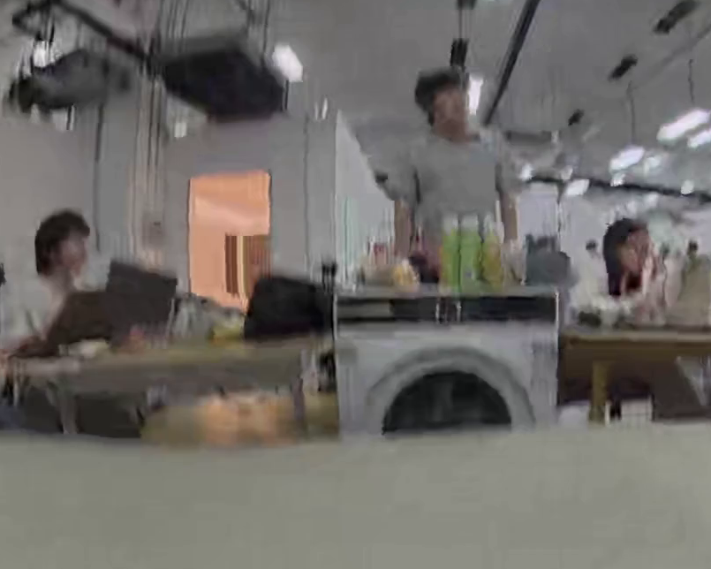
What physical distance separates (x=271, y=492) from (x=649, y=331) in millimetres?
1044

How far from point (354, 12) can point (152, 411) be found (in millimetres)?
6925

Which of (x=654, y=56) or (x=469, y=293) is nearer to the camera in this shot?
(x=469, y=293)

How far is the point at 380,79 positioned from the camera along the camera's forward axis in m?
7.905

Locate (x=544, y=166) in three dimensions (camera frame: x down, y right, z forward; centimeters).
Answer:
(-208.4, 304.5, 796.2)

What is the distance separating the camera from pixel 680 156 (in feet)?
22.460

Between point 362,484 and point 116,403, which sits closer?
point 362,484

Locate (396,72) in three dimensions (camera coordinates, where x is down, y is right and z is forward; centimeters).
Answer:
(-348.5, 53.2, 786.9)

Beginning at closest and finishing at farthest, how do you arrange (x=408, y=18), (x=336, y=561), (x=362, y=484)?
(x=336, y=561), (x=362, y=484), (x=408, y=18)

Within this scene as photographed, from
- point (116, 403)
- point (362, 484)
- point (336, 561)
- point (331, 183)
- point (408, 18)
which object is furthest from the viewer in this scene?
point (408, 18)

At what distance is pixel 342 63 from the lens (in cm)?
789.2

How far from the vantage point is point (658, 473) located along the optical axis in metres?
0.628

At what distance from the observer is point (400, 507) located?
599 mm

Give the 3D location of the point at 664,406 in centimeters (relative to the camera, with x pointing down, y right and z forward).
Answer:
(48.2, 132.6, 183.2)

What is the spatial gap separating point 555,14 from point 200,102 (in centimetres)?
509.5

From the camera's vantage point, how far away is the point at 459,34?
745.4 centimetres

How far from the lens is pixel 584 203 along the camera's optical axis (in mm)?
7762

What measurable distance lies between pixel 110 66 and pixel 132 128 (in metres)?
0.855

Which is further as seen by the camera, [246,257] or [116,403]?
[246,257]

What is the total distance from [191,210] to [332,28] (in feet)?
11.455

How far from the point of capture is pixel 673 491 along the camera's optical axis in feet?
1.808

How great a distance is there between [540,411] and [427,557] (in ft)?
2.892

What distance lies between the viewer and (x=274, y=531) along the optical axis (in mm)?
549
